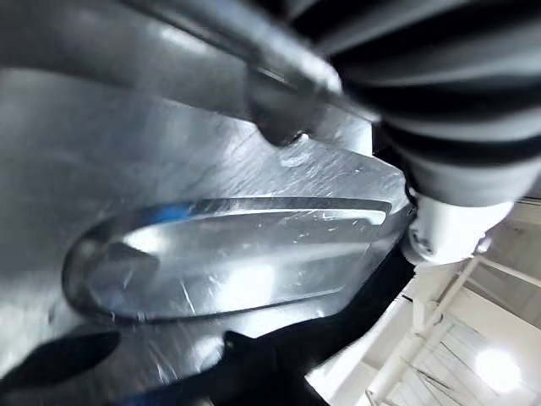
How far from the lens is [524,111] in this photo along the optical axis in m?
0.063

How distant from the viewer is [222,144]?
2.58 inches

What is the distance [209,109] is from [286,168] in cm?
2.9

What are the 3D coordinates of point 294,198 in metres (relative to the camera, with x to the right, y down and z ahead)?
(0.006, -0.004, 0.085)

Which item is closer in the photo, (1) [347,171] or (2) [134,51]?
(2) [134,51]

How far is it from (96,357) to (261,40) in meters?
0.088

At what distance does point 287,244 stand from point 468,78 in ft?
0.226

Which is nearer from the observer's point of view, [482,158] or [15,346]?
[15,346]

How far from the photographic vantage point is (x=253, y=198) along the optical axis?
76mm

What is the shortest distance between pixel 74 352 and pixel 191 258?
0.108 ft

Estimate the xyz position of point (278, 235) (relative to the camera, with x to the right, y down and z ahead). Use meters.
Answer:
(0.001, 0.009, 0.086)

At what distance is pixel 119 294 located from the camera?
0.065 m

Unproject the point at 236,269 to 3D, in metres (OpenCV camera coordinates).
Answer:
(-0.013, 0.020, 0.082)

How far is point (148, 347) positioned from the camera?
6.8 centimetres

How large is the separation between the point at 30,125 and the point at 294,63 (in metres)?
0.056

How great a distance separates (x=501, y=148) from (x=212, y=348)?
107 mm

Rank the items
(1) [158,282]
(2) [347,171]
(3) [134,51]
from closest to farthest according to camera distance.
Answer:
(3) [134,51] → (1) [158,282] → (2) [347,171]

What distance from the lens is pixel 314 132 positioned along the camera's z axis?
0.263 feet

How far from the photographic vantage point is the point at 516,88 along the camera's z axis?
0.199 ft

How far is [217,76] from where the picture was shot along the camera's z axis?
0.192 feet

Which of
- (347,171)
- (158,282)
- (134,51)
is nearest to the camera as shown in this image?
(134,51)

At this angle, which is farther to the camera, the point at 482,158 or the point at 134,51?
the point at 482,158

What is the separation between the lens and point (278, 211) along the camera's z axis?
0.270ft
